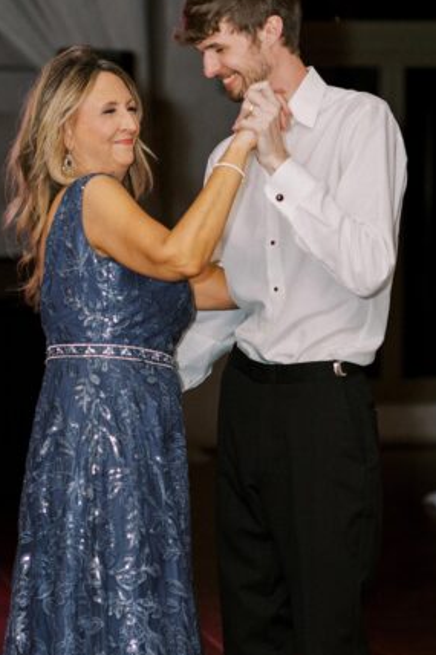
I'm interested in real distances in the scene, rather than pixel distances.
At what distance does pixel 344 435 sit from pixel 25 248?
0.66 meters

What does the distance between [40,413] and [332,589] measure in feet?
1.93

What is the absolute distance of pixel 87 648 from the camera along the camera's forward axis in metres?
3.41

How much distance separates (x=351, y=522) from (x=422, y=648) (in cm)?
284

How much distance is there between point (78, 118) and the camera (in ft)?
11.4

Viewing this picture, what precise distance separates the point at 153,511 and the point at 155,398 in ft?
0.63

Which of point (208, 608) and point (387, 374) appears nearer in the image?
point (208, 608)

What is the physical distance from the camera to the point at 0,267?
9.73 m

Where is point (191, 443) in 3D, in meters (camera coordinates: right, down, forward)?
(-0.14, 0.64, 11.45)

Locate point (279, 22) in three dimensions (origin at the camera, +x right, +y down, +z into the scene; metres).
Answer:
(0.10, -0.51, 3.46)

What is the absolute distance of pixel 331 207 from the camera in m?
3.36

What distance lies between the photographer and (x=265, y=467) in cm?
358

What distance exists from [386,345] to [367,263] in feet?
27.1

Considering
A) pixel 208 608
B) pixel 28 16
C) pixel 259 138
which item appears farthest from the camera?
pixel 28 16

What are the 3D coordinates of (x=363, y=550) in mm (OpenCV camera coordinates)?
(252, 385, 3570)

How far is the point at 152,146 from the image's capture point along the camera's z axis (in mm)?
11102

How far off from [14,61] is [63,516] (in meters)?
8.56

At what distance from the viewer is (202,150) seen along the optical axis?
37.2 feet

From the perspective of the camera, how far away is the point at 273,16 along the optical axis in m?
3.45

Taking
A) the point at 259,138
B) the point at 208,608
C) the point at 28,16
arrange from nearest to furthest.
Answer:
the point at 259,138, the point at 208,608, the point at 28,16

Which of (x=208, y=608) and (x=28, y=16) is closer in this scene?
(x=208, y=608)

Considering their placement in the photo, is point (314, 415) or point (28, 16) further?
point (28, 16)

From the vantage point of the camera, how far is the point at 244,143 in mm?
3322
